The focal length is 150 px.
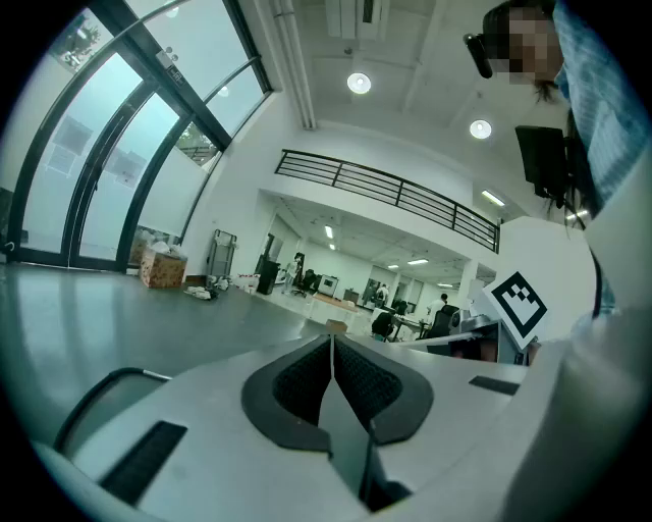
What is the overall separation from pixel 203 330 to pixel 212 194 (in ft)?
7.155

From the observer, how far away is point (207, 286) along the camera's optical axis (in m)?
2.323

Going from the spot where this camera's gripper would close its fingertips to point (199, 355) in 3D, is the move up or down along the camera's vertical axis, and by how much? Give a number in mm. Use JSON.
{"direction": "down", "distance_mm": 726}

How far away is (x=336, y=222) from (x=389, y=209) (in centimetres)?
172.2

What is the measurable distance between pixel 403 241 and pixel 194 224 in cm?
476.3

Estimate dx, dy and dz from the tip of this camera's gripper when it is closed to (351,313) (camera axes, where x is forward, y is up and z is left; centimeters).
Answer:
(302.0, -104.9, -43.9)

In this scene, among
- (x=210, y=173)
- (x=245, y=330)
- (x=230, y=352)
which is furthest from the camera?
(x=210, y=173)

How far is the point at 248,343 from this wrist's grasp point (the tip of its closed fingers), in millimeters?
1807

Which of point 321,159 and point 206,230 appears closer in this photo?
point 206,230

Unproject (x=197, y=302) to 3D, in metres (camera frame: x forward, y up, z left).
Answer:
(1.718, -0.574, 1.851)

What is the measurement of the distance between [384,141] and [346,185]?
5.821 ft

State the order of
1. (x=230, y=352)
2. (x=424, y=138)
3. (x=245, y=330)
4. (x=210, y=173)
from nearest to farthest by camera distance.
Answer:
(x=230, y=352), (x=245, y=330), (x=210, y=173), (x=424, y=138)

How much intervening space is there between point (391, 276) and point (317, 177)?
590.8 centimetres

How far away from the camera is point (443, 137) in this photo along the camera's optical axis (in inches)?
101.99

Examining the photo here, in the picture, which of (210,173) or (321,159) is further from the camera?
(321,159)

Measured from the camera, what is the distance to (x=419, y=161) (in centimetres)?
322.6

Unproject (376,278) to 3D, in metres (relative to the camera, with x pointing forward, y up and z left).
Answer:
(7.381, -0.877, -2.243)

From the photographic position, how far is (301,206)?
14.425 feet

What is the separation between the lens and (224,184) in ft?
7.573

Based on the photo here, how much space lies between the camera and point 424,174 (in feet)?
10.454

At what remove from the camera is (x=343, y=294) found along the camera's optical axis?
7.079m

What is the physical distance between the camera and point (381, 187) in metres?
3.200

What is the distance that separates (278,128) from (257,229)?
258.4 cm

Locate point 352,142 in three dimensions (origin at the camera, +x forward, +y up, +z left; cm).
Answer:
(340.4, 307.3, -57.7)

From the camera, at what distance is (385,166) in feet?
10.716

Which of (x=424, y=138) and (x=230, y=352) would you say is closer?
(x=230, y=352)

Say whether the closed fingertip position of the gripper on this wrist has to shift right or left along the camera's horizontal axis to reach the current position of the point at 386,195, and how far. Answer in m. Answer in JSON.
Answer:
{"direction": "right", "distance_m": 1.236}
